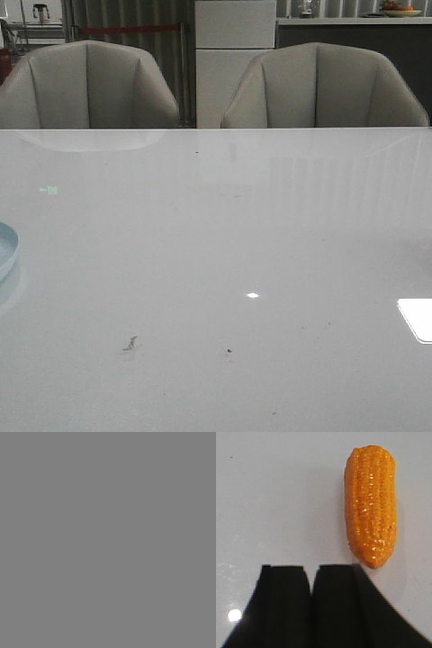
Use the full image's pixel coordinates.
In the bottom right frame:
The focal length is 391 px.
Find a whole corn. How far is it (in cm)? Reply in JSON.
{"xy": [371, 505], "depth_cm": 31.0}
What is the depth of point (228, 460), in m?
0.425
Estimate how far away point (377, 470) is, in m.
0.342
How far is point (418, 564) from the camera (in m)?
0.313
